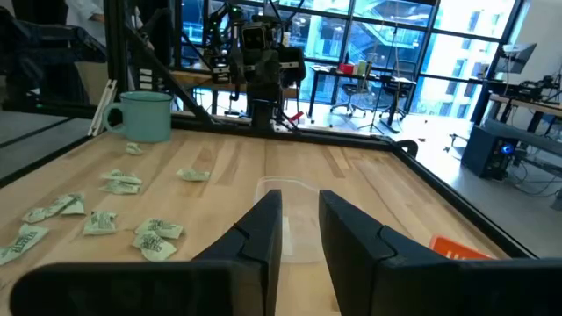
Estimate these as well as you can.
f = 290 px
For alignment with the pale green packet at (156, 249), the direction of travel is left.
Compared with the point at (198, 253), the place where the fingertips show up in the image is higher.
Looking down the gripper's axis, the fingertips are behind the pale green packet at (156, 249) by 6 inches.
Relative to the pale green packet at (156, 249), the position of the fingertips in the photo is higher.
